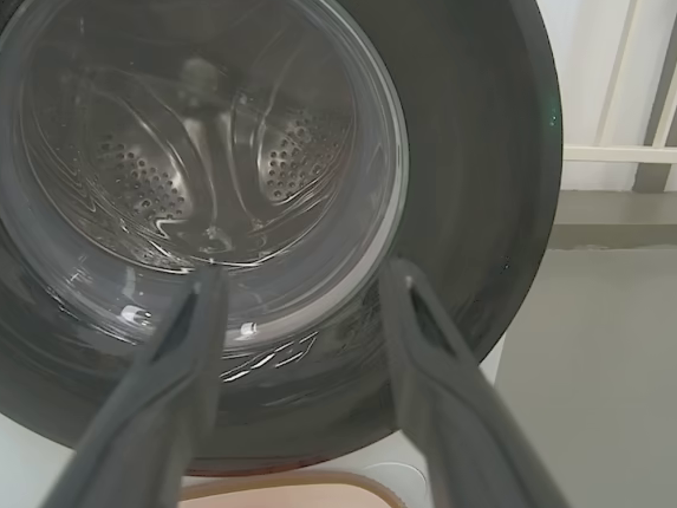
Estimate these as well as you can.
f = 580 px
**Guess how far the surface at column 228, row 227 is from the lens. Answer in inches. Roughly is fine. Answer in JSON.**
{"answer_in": 20}

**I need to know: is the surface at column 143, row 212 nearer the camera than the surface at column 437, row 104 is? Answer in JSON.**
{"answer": false}

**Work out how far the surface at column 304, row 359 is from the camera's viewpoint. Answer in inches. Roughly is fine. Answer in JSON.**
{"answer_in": 19}

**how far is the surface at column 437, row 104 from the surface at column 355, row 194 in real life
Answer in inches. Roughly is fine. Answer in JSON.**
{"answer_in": 5}

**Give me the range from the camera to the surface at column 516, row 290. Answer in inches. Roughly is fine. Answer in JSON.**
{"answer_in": 16}

